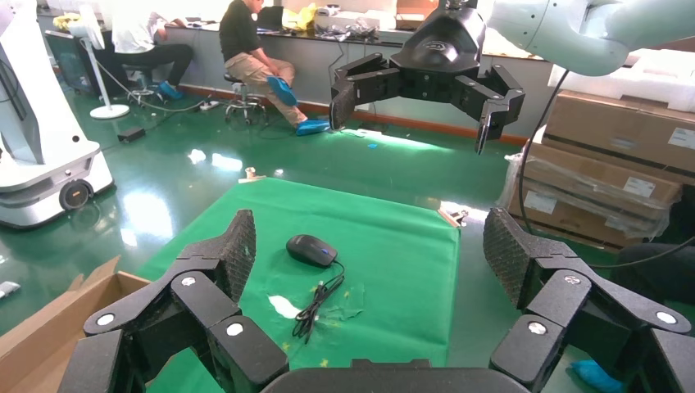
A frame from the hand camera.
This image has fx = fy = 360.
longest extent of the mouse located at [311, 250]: 0.10 m
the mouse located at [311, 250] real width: 0.06 m
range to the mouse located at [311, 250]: 0.72 m
